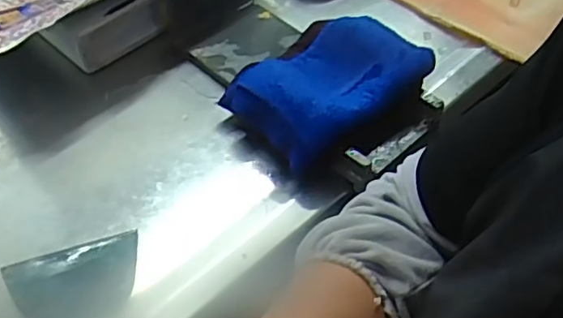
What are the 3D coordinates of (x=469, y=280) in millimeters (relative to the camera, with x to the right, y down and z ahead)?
(95, 61, 307)

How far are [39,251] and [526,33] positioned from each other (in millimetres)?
533

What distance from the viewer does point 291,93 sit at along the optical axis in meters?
0.505

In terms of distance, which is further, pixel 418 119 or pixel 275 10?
pixel 275 10

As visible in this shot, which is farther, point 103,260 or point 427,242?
point 103,260

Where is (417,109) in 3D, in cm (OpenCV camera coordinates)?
(11.7, -4.2, 52.1)

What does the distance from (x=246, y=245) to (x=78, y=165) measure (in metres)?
0.156

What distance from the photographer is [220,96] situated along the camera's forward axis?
541 millimetres

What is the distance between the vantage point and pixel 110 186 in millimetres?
496

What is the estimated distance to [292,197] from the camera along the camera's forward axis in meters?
0.500

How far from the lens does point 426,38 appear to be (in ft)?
2.080

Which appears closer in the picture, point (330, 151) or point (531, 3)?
point (330, 151)

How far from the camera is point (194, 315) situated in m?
0.414

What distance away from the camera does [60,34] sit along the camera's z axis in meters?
0.547

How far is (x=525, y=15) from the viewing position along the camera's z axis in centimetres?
65.7

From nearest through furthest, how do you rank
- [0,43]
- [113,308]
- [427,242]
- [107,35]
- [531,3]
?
[427,242]
[113,308]
[0,43]
[107,35]
[531,3]

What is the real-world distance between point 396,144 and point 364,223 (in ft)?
0.467

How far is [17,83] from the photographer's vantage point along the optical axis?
56.2 cm

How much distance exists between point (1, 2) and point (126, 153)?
19.1 centimetres

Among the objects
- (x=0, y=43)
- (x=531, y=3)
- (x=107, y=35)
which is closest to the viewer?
(x=0, y=43)

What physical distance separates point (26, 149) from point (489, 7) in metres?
0.491

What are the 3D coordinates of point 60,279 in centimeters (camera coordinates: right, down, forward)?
(-16.1, 8.8, 44.2)

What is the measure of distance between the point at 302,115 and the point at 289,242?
11.1 cm
